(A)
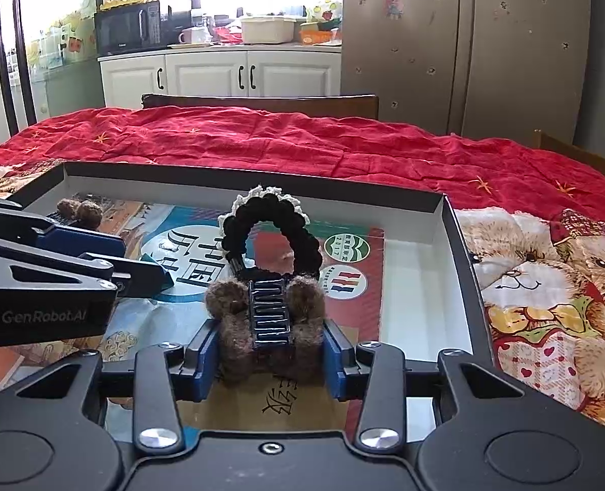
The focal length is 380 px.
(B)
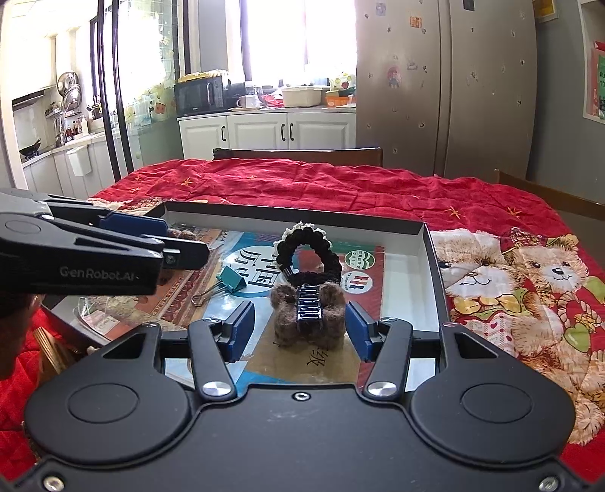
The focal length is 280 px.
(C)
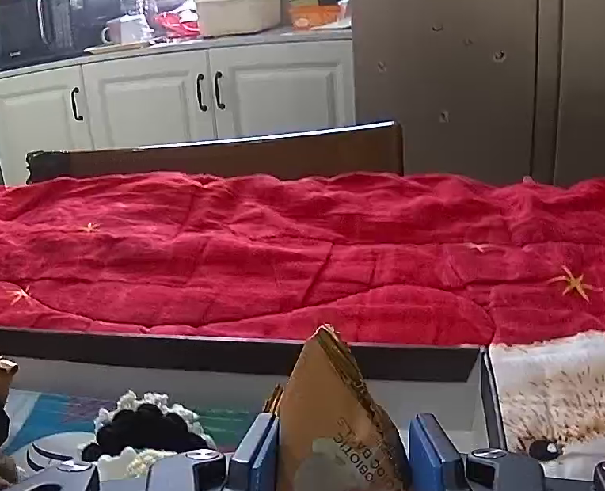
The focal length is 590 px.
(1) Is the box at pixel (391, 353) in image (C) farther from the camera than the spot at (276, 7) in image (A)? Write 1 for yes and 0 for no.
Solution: 0
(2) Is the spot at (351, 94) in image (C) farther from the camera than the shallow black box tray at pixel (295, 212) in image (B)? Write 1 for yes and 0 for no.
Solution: 1
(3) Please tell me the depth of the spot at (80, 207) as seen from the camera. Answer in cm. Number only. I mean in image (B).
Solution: 14.5
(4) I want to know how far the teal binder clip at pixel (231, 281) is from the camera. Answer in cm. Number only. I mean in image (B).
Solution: 24.2
